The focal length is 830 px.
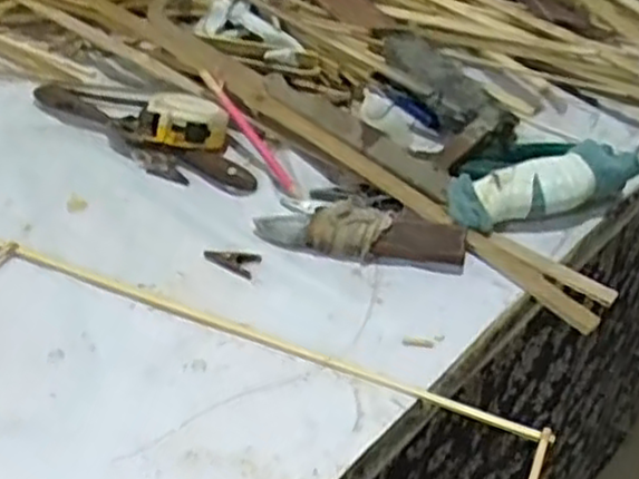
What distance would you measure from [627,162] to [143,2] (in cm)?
50.5

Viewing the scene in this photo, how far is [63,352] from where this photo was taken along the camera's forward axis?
0.51m

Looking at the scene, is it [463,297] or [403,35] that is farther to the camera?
[403,35]

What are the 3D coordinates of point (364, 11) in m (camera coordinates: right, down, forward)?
(0.045, -0.231, 0.836)

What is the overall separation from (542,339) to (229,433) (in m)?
0.29

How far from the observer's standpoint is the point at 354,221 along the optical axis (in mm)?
582

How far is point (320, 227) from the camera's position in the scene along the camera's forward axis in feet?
1.91

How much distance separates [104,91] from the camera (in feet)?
2.48

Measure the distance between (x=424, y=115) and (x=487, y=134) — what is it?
0.09 meters

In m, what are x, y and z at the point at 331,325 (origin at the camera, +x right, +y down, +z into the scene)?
(0.008, 0.055, 0.527)

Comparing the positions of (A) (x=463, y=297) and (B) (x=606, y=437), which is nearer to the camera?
(A) (x=463, y=297)

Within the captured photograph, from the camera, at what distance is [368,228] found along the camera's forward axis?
0.57m

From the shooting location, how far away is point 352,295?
54.9 centimetres

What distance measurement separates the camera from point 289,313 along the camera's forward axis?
0.54m

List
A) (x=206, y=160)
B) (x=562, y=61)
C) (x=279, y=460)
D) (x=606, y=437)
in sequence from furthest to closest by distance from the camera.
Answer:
(x=606, y=437), (x=562, y=61), (x=206, y=160), (x=279, y=460)

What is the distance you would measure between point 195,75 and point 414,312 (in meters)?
0.32

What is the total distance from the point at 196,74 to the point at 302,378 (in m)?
0.34

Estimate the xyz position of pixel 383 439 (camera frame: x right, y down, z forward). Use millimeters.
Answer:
(37, 115, 475)

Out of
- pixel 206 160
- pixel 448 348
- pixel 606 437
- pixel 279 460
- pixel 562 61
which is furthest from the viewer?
pixel 606 437

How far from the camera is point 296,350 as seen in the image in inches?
20.08

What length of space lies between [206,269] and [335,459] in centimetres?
18.1

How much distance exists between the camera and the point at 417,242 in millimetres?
576

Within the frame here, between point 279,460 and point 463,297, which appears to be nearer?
point 279,460
